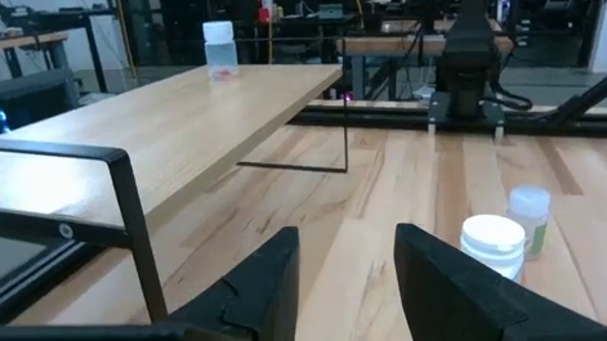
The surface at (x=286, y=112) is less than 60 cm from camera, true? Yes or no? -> yes
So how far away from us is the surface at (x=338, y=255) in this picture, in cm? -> I'd say 40.8 cm.
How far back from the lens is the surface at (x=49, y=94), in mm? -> That's 2051 mm.
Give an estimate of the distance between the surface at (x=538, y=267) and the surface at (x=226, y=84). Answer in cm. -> 35.1 cm
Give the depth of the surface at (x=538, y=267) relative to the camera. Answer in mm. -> I'd estimate 372 mm.
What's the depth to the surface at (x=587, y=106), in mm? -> Close to 668 mm.
